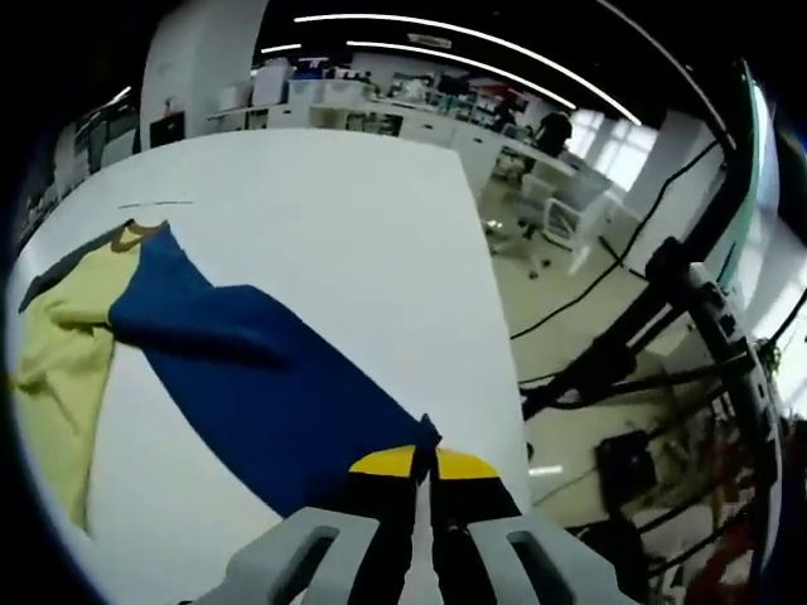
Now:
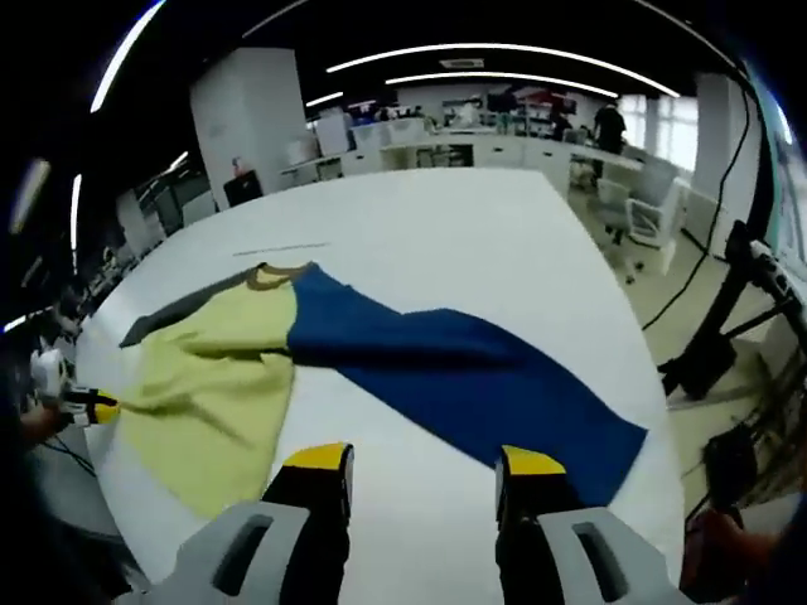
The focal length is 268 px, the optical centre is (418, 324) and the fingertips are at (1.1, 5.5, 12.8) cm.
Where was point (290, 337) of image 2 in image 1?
[112, 310]
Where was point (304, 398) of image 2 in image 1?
[115, 382]
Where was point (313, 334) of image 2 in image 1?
[130, 308]
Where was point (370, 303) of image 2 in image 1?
[193, 273]
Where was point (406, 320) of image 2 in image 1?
[207, 297]
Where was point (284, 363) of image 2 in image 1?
[106, 340]
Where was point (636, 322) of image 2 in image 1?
[506, 330]
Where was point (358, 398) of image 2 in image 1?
[152, 387]
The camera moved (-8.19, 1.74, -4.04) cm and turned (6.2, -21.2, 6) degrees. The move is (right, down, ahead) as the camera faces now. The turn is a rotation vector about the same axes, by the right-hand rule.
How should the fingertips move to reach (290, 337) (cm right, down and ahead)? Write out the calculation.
Same point in image 1: (112, 310)
Lens distortion: too large to triangulate
Depth ≈ 23.3 cm
Right of the camera ≈ -12.1 cm
Down from the camera ≈ 1.2 cm
Offset = (right, down, depth) − fingertips = (-12.1, 1.2, 23.3) − (1.1, 5.5, 12.8) = (-13.2, -4.3, 10.5) cm
Between the fingers? no
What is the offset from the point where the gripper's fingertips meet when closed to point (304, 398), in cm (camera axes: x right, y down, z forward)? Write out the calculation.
Same point in image 1: (115, 382)
Lens distortion: too large to triangulate
Depth ≈ 21.1 cm
Right of the camera ≈ -9.9 cm
Down from the camera ≈ 6.5 cm
Offset = (right, down, depth) − fingertips = (-9.9, 6.5, 21.1) − (1.1, 5.5, 12.8) = (-11.0, 1.0, 8.3) cm
Between the fingers? no
